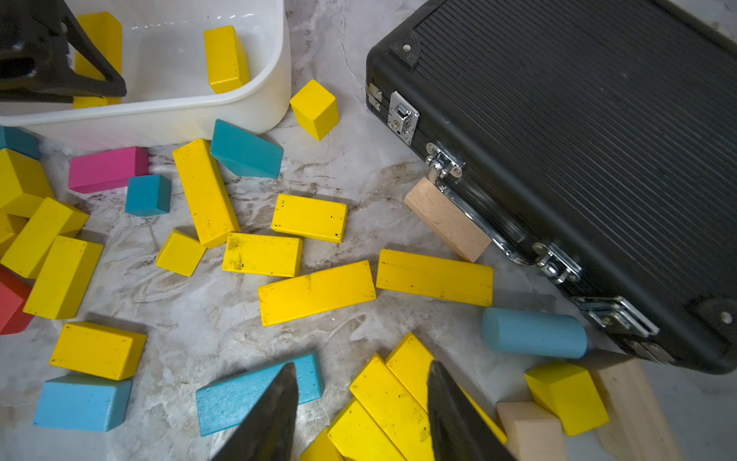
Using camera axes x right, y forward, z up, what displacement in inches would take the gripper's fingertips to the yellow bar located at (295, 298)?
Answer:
-2.1, 4.2, 0.0
